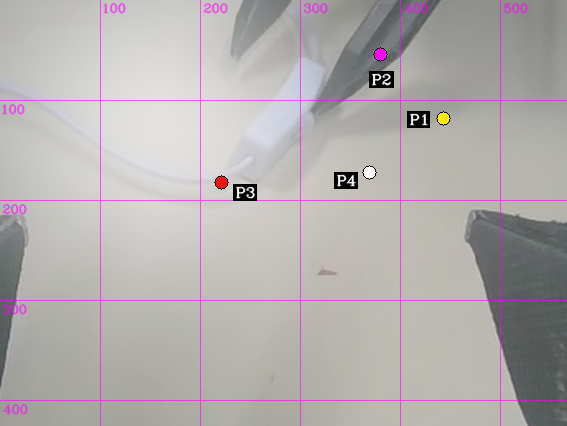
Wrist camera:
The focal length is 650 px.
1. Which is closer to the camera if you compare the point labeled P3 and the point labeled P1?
point labeled P3
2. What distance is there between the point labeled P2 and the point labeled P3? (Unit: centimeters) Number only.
8.0
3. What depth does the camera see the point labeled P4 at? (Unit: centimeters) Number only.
26.5
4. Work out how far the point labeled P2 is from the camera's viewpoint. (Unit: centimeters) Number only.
25.7
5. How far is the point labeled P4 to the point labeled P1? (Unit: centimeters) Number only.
5.1
